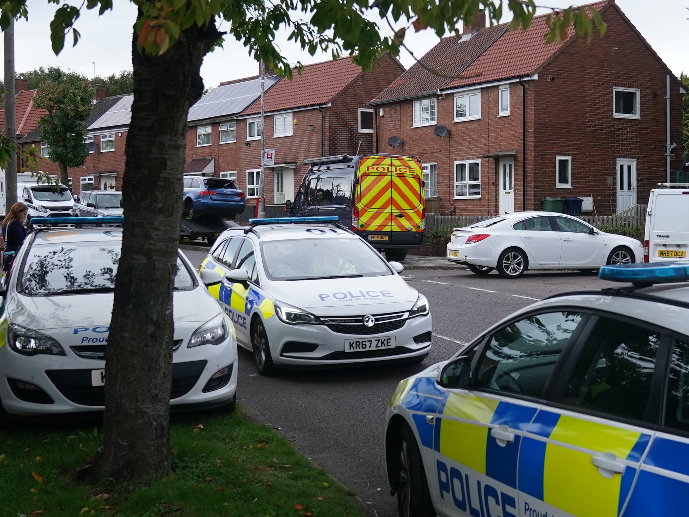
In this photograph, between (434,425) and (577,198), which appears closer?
(434,425)

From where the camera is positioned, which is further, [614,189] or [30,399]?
[614,189]

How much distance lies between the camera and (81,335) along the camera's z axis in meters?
9.03

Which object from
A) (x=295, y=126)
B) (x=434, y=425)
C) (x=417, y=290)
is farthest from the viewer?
(x=295, y=126)

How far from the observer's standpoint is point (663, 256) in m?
23.0

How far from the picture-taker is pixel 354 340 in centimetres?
1163

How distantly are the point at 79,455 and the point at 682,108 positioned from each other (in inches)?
1688

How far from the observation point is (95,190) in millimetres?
60679

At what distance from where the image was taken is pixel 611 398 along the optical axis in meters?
4.50

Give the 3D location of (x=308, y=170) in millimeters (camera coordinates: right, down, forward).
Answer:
(-974, -2556, 33942)

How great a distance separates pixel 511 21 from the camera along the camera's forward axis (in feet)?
17.8

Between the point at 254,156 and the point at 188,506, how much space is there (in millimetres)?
51639

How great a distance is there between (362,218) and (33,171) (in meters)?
8.06

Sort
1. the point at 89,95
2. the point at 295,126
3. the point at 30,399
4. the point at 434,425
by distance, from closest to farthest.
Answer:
the point at 434,425 → the point at 30,399 → the point at 295,126 → the point at 89,95

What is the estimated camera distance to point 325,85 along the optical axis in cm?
5419

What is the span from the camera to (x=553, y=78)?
39.1 m

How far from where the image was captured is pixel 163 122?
22.7 ft

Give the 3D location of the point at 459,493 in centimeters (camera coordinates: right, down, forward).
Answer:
(57, 116, 561)

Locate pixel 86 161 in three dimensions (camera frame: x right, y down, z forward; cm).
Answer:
(-1514, -583, 7192)

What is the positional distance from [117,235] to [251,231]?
9.96 feet

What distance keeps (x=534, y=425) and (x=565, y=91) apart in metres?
35.9

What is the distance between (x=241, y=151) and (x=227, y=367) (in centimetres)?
5028

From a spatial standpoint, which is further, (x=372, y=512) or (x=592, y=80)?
(x=592, y=80)
